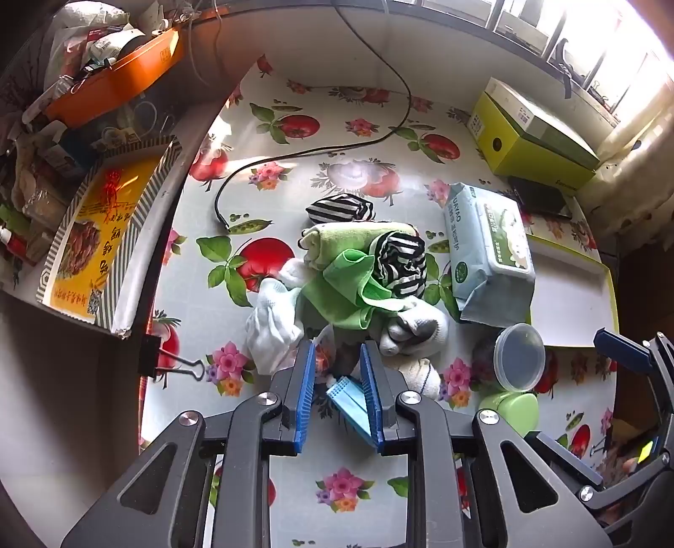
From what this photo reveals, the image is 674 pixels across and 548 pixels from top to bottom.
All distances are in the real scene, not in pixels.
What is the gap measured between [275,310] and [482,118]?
1.594 ft

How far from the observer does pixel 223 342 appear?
0.253 m

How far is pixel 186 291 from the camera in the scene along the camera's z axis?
0.268 metres

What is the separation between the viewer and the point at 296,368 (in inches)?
3.87

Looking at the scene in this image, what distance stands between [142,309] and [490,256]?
0.425m

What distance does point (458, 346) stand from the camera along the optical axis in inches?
10.31

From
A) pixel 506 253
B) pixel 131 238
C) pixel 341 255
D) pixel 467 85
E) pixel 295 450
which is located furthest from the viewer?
pixel 467 85

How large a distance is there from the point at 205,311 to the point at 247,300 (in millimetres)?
51

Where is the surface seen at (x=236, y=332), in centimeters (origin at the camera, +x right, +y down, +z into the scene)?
(-10.5, 5.3, 25.7)

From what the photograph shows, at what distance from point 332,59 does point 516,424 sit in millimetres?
610

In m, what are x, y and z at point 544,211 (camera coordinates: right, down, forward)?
(0.375, -0.128, 0.339)

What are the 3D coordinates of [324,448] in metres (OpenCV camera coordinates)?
(-0.011, 0.165, 0.222)

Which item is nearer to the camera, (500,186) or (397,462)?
(397,462)

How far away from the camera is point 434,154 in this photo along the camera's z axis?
36.6cm

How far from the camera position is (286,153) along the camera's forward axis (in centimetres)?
34.6

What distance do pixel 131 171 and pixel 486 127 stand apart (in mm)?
657

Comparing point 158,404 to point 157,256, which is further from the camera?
point 157,256

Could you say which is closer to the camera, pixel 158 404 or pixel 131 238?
pixel 158 404

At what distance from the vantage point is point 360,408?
209mm

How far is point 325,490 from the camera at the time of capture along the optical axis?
8.03 inches

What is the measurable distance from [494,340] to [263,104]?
490 millimetres

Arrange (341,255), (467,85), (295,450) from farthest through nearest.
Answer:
1. (467,85)
2. (341,255)
3. (295,450)

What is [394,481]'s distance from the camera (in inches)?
8.22
